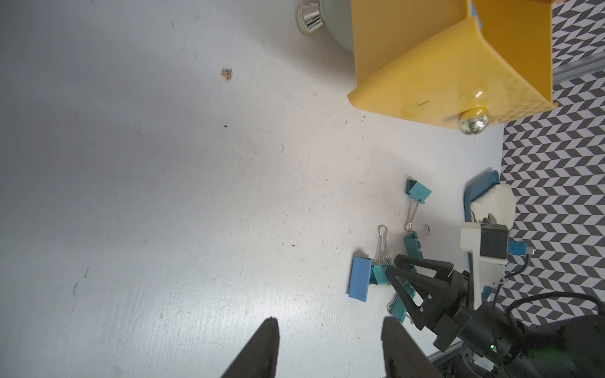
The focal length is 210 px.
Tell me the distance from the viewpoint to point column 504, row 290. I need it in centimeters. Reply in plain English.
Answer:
That's 68.7 centimeters.
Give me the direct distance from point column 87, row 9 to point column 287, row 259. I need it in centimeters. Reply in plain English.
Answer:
About 23.6 centimeters apart.
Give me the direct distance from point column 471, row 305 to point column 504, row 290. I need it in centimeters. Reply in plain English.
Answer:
About 62.9 centimeters.
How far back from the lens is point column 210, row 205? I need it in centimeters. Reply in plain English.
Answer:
About 18.9 centimeters from the camera.
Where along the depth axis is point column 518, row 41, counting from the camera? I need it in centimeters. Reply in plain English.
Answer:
The camera is 23.1 centimeters from point column 518, row 41.
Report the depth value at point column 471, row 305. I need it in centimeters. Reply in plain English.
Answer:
That's 24.8 centimeters.
